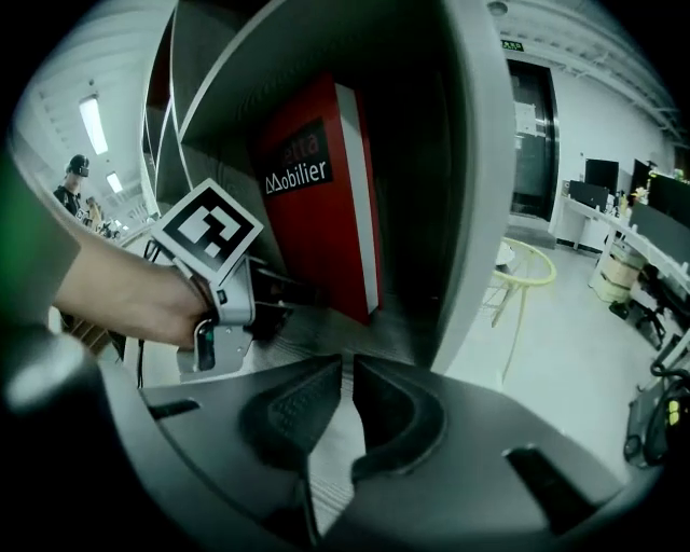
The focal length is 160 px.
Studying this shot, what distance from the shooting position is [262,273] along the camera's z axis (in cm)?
13.7

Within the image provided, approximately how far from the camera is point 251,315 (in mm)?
121

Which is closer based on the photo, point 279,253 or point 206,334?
point 206,334

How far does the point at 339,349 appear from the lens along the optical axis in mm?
183

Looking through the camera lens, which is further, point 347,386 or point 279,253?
point 279,253

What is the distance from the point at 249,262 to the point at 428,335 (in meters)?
0.203

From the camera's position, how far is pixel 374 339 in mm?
187

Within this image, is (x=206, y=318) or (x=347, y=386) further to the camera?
(x=347, y=386)

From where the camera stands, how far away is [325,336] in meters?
0.201

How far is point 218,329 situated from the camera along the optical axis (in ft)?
0.359

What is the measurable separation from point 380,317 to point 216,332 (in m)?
0.185

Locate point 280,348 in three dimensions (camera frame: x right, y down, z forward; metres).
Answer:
(-0.086, 0.097, 0.194)

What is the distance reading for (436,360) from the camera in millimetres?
93

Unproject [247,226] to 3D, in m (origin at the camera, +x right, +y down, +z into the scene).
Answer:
(-0.081, -0.039, 0.119)

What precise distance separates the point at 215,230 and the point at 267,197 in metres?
0.136

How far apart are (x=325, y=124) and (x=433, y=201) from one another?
13.3cm

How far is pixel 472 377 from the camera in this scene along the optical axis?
4.83 inches

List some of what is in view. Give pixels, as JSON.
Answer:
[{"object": "grey side panel", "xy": [474, 195]}, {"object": "red book", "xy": [318, 217]}, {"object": "yellow chair", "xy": [528, 271]}]
